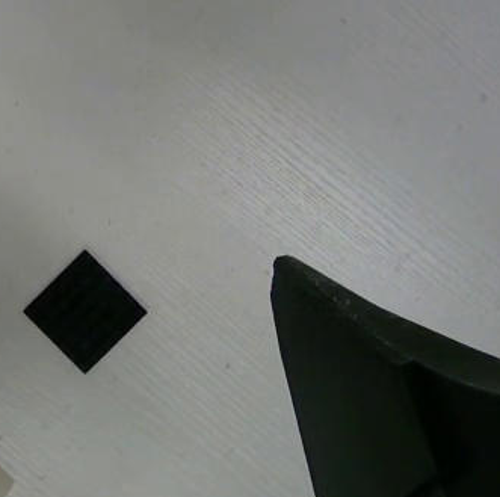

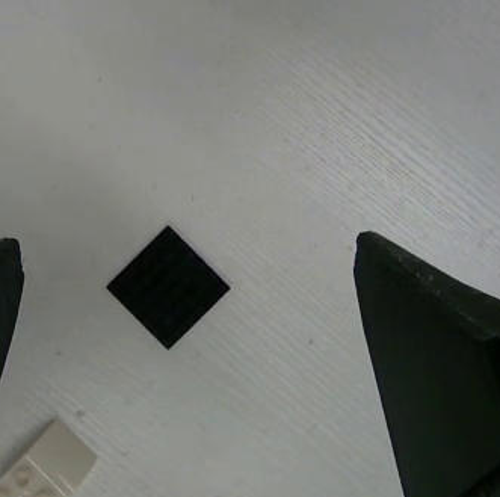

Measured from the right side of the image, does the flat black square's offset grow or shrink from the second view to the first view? grow
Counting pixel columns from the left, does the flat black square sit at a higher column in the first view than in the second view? no
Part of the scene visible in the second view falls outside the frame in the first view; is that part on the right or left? left
